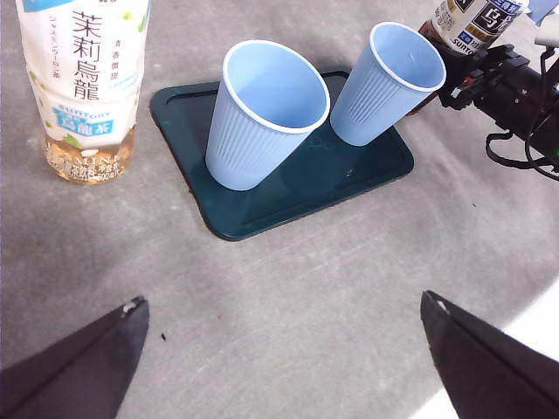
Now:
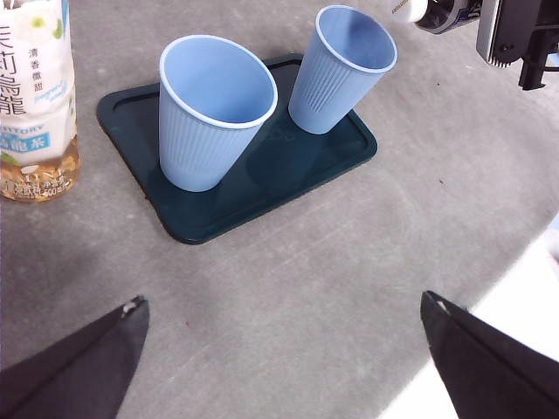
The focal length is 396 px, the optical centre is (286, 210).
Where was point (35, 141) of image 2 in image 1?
[100, 127]
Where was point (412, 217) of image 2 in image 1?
[443, 237]
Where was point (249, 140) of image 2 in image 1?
[297, 145]
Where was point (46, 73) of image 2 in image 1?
[123, 64]
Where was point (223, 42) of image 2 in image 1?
[282, 49]
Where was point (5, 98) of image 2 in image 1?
[83, 83]
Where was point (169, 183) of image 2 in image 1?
[212, 180]
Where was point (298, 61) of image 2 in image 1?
[342, 73]
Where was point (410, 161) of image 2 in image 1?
[444, 181]
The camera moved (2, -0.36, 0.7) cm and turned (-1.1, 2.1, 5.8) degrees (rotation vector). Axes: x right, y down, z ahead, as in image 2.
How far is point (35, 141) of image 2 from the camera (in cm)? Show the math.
In image 1: (100, 127)
Lens distortion: small
Without the rotation = (100, 127) rotated by (1.1, -2.1, -5.8) degrees = (73, 138)
Disparity in x = 73 - 35 = 38 px
Pixels from centre = 73 - 286 = -213 px
Depth = (focal length * move right - pixels from centre * move ahead) / disparity = (396 * 2 - (-213) * 0.7) / 38 = (792 - (-149.1)) / 38 = 941.1 / 38 = 24.8 cm
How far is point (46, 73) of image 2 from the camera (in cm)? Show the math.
In image 1: (123, 64)
Lens distortion: small
Without the rotation = (123, 64) rotated by (1.1, -2.1, -5.8) degrees = (90, 71)
Disparity in x = 90 - 46 = 44 px
Pixels from centre = 90 - 286 = -196 px
Depth = (focal length * move right - pixels from centre * move ahead) / disparity = (396 * 2 - (-196) * 0.7) / 44 = (792 - (-137.2)) / 44 = 929.2 / 44 = 21.1 cm
